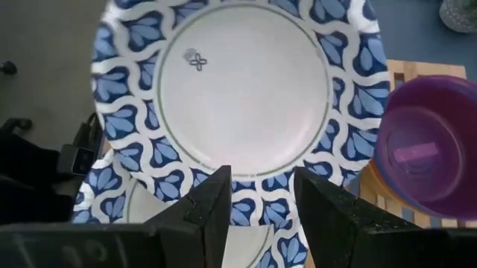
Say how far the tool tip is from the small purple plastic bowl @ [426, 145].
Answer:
20.0 centimeters
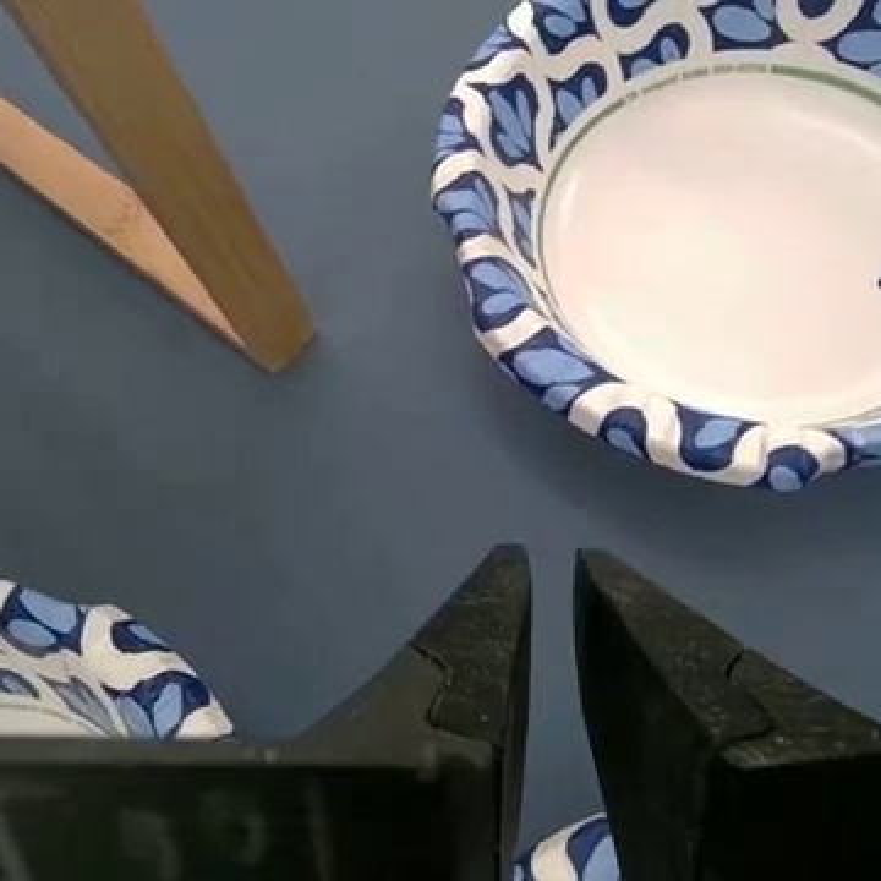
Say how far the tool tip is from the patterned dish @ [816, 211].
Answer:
18.5 centimeters
